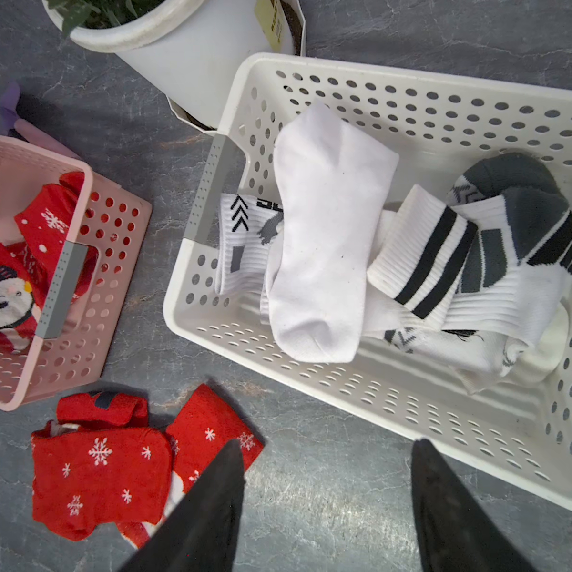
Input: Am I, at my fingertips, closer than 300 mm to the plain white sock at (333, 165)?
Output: Yes.
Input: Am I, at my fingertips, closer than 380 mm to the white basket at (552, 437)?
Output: Yes.
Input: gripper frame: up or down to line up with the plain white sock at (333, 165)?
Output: Up.
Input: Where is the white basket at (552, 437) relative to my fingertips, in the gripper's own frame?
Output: Right: 149 mm; down: 94 mm; forward: 83 mm.
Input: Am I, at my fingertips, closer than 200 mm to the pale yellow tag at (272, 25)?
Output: No.
